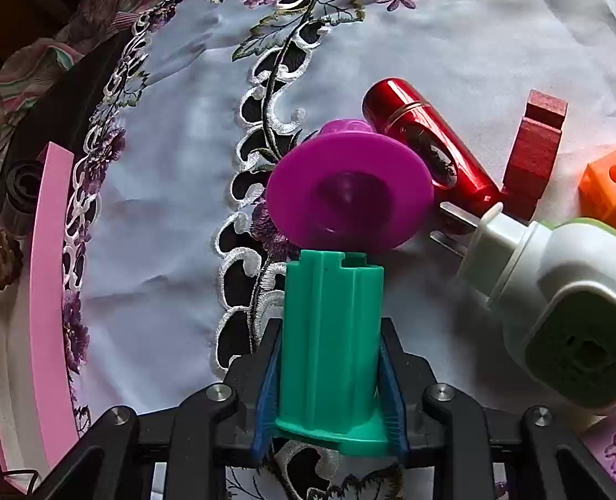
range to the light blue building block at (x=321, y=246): light blue building block not visible
red tube position in the image: (x=425, y=147)
dark red block position in the image: (x=538, y=147)
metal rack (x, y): no metal rack visible
camera range to the green ribbed spool at (x=331, y=348): 0.094 metres
farthest of point (x=149, y=95) and point (x=203, y=343): point (x=149, y=95)
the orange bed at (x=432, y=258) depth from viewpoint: orange bed not found
